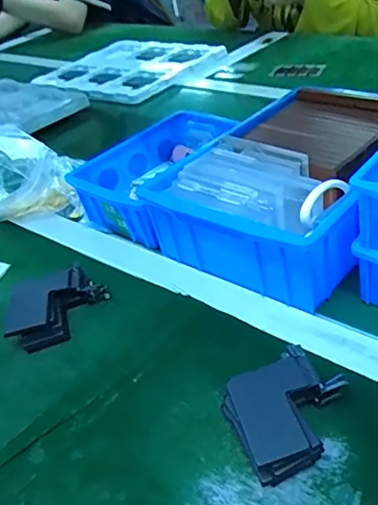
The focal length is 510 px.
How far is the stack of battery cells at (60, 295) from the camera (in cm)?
47.8
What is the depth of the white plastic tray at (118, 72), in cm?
106.3
